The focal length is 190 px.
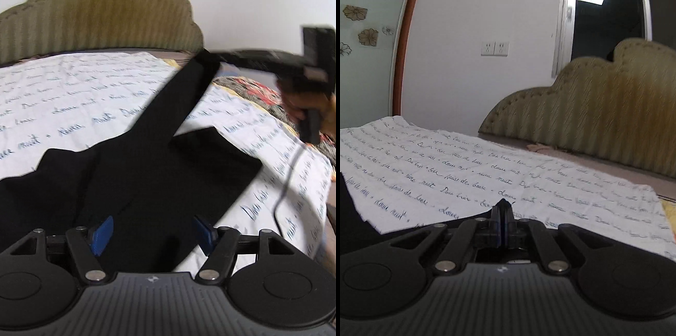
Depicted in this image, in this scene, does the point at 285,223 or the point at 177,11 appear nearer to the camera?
the point at 285,223

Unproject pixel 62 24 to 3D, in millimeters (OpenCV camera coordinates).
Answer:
(-553, -788, 718)

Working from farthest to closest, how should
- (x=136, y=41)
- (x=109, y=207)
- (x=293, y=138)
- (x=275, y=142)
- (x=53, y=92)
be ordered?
(x=136, y=41)
(x=293, y=138)
(x=275, y=142)
(x=53, y=92)
(x=109, y=207)

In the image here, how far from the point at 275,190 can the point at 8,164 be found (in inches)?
14.93

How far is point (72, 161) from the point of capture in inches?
7.92

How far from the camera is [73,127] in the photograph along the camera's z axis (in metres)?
0.267

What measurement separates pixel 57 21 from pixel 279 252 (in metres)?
1.205

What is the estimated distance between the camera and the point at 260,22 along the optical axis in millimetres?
1251

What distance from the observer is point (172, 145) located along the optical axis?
273 millimetres

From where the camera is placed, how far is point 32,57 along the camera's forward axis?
715mm

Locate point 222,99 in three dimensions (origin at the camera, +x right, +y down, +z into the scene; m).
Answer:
(0.171, -0.211, 0.552)

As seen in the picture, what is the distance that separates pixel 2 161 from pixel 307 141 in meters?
0.397

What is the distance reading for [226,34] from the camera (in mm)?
1530

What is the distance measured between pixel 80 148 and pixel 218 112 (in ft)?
1.095

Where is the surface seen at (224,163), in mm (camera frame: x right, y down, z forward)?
(83, -6, 278)

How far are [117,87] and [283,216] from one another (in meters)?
0.423

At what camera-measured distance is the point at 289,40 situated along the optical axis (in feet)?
3.804

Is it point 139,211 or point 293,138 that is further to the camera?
point 293,138

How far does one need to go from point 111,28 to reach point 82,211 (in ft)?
4.083

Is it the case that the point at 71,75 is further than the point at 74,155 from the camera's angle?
Yes

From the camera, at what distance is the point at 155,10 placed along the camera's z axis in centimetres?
105.3

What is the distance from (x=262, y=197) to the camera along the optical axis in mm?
247

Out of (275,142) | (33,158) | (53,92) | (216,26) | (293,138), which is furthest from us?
(216,26)
